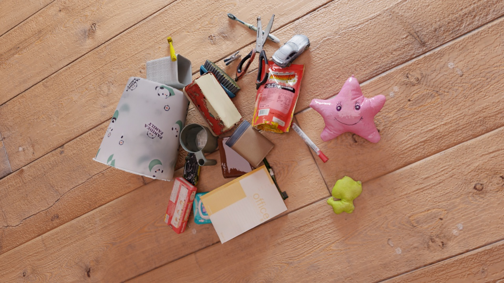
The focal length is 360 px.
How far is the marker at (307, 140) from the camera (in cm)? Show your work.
Opposite edges: (292, 123), (326, 161)
Real span parallel to the image plane ≈ 14.4 cm
Apparent span = √((326 - 292)² + (161 - 123)²) = 51 px
Distance = focal length · real span / apparent span = 360 · 14.4 / 51 = 101.6 cm
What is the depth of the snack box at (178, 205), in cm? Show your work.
Opposite edges: (187, 181), (172, 229)
Real span parallel to the image plane ≈ 15.0 cm
Apparent span = √((187 - 172)² + (229 - 181)²) = 50 px
Distance = focal length · real span / apparent span = 360 · 15.0 / 50 = 108.0 cm
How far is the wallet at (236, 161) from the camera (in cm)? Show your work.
Opposite edges: (229, 136), (237, 177)
Real span parallel to the image plane ≈ 12.2 cm
Apparent span = √((237 - 229)² + (177 - 136)²) = 42 px
Distance = focal length · real span / apparent span = 360 · 12.2 / 42 = 104.6 cm
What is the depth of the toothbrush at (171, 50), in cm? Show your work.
Opposite edges: (169, 36), (174, 61)
Real span parallel to the image plane ≈ 7.5 cm
Apparent span = √((174 - 169)² + (61 - 36)²) = 25 px
Distance = focal length · real span / apparent span = 360 · 7.5 / 25 = 108.0 cm
